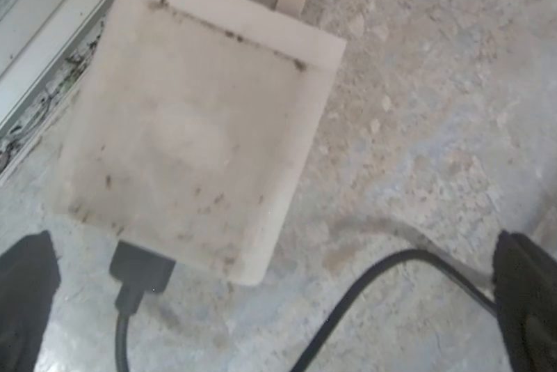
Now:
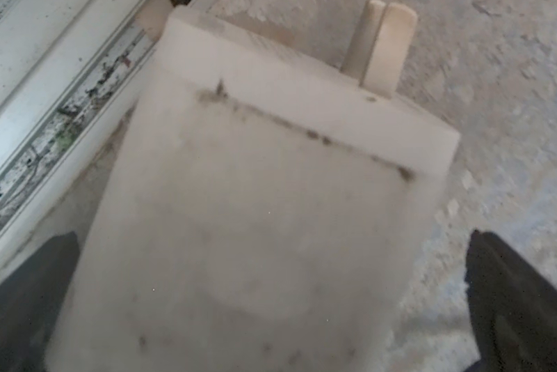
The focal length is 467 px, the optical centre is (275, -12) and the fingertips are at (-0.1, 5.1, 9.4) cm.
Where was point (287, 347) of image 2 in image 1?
[213, 190]
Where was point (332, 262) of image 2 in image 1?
[246, 129]
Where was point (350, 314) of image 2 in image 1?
[260, 169]
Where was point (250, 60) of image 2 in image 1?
out of view
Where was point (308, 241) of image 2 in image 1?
[228, 112]
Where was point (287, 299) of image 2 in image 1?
[213, 154]
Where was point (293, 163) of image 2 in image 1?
[215, 54]
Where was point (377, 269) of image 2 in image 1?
[279, 136]
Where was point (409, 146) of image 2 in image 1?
[303, 45]
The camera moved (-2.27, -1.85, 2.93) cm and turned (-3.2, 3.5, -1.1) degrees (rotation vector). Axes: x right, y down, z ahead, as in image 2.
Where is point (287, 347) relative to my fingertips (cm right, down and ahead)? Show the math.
Match in image 1: (213, 190)
Lens distortion: small
With the camera's turn undone = (213, 190) rotated by (3.2, -3.5, 1.1) degrees = (182, 160)
Disparity in y = 160 - 347 = -187 px
Pixels from centre = 160 - (-12) = 172 px
Depth = (focal length * move down - pixels from centre * move ahead) / disparity = (467 * (-1.85) - 172 * 2.93) / (-187) = (-863.95 - 503.96) / (-187) = -1367.91 / (-187) = 7.3 cm
Right of the camera: about 0.2 cm
Down from the camera: about 5.3 cm
From the fingertips = (right, down, depth) - fingertips = (0.2, 5.3, 7.3) - (-0.1, 5.1, 9.4) = (0.3, 0.2, -2.1) cm
Between the fingers? yes
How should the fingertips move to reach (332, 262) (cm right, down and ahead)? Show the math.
Match in image 1: (246, 129)
Lens distortion: small
With the camera's turn undone = (246, 129) rotated by (3.2, -3.5, 1.1) degrees = (215, 101)
Disparity in y = 101 - 262 = -161 px
Pixels from centre = 101 - (-12) = 113 px
Depth = (focal length * move down - pixels from centre * move ahead) / disparity = (467 * (-1.85) - 113 * 2.93) / (-161) = (-863.95 - 331.09) / (-161) = -1195.04 / (-161) = 7.4 cm
Right of the camera: about 0.9 cm
Down from the camera: about 4.1 cm
From the fingertips = (right, down, depth) - fingertips = (0.9, 4.1, 7.4) - (-0.1, 5.1, 9.4) = (1.0, -1.0, -2.0) cm
Between the fingers? maybe
